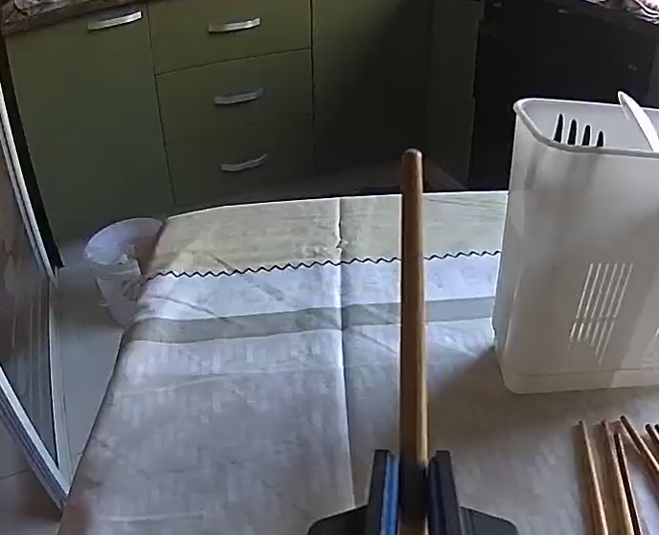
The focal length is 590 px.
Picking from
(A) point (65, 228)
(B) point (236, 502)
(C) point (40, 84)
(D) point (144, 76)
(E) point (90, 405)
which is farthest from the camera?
(A) point (65, 228)

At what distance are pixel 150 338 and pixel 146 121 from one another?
1.362m

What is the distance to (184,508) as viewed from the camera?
268mm

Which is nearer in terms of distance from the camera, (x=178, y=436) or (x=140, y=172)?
(x=178, y=436)

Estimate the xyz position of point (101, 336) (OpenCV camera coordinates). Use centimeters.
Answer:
(-59.7, 16.6, 144.7)

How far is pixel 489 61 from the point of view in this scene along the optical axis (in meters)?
1.502

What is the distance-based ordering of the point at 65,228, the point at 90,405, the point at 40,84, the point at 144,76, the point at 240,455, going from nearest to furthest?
1. the point at 240,455
2. the point at 90,405
3. the point at 40,84
4. the point at 144,76
5. the point at 65,228

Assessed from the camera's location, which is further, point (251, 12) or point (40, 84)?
point (251, 12)

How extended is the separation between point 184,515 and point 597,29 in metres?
1.243

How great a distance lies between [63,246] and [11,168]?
37.4 cm

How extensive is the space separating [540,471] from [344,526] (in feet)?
0.729

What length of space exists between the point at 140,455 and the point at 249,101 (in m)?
1.509

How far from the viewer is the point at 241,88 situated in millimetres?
1647

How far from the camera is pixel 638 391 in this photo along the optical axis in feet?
1.018

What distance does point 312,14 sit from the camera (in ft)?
5.249

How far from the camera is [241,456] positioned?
294mm

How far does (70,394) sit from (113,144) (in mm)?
708

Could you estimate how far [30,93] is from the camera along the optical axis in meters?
1.398

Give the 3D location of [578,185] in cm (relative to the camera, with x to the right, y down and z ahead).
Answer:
(10.5, -3.7, 23.4)

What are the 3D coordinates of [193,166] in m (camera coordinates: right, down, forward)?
(-0.412, -0.306, 1.724)

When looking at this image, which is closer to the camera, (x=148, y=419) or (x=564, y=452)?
(x=564, y=452)

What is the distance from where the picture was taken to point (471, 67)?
1.595 meters

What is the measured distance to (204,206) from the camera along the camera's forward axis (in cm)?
180.4
